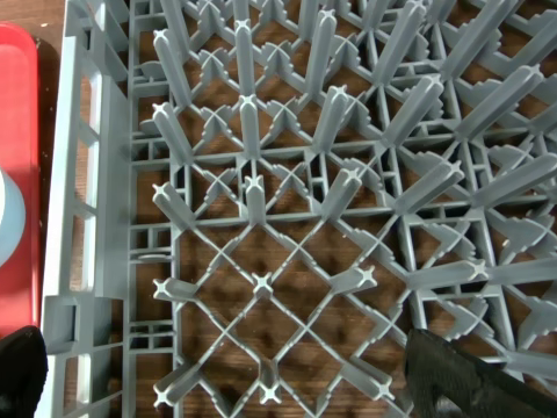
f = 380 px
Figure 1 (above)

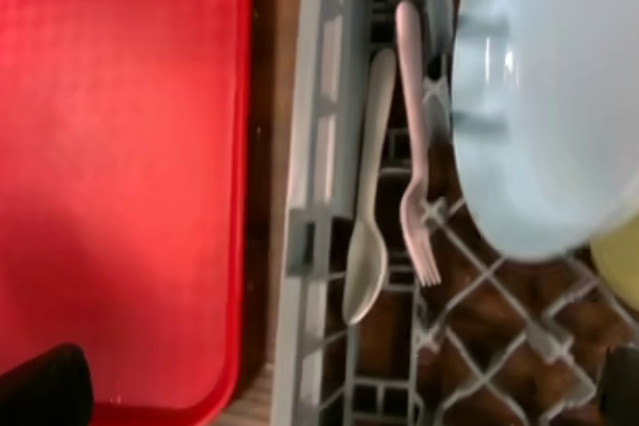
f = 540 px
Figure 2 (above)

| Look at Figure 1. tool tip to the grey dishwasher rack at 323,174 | 8 inches. |
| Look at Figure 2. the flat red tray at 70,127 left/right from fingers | 8 inches left. |
